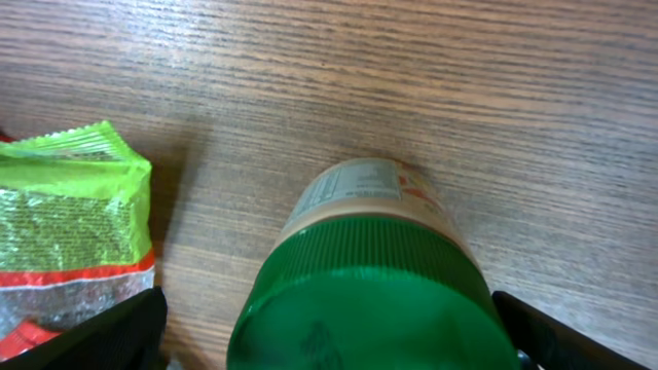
- finger alignment to the green packet @ (x=74, y=174): Left: 3.9 inches, up: 0.8 inches.
- the green packet @ (x=74, y=174) depth along approach from the gripper tips: 1.9 inches.
